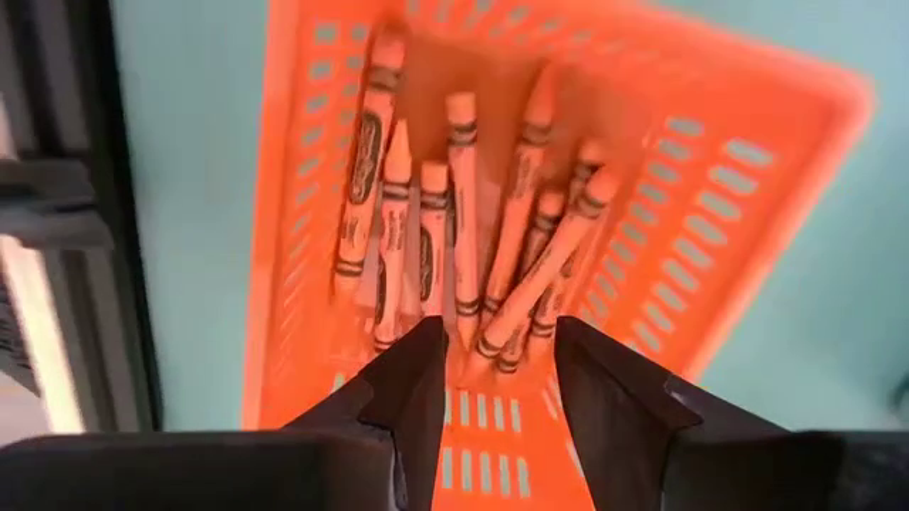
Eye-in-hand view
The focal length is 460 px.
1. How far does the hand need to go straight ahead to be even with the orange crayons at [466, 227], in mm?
Still 45 mm.
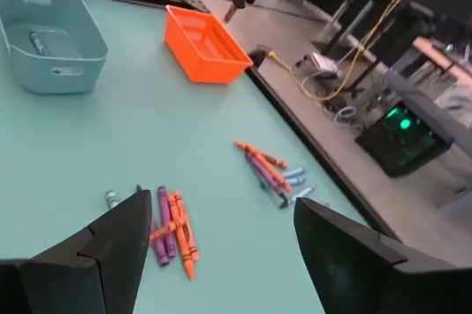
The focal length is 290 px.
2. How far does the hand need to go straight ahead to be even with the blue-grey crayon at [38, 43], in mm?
Still 313 mm.
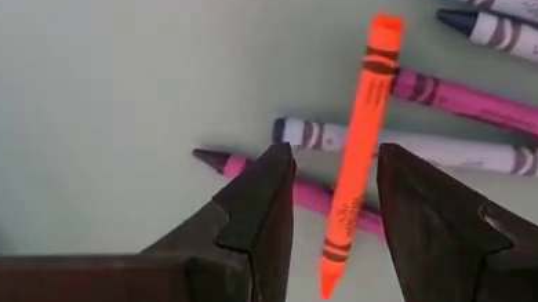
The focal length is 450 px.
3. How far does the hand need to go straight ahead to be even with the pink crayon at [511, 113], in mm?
Still 18 mm.
